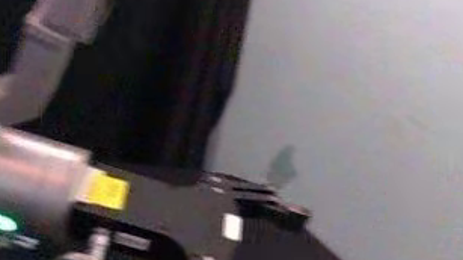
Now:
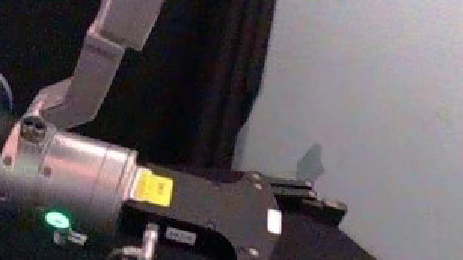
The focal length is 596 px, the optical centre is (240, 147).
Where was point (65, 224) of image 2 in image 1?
[10, 227]
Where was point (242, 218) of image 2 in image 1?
[198, 223]
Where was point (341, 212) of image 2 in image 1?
[304, 218]
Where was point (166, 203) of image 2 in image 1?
[118, 206]
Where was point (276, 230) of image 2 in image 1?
[235, 236]
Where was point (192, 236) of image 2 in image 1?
[144, 242]
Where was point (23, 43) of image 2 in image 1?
out of view
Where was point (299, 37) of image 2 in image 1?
[273, 36]
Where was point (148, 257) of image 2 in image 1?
out of view
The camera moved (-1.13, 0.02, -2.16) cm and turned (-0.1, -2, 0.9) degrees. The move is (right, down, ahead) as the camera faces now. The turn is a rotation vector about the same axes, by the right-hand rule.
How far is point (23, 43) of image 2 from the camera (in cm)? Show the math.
Same point in image 1: out of view, so can't triangulate
Depth ≈ 89.2 cm
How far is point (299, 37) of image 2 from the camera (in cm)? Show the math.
Same point in image 1: (273, 36)
Lens distortion: small
Corrected for the turn = (273, 36) rotated by (0.1, 2, -0.9) degrees = (292, 34)
Parallax in x = 292 − 299 = -7 px, too small to triangulate
Depth ≈ 90.3 cm
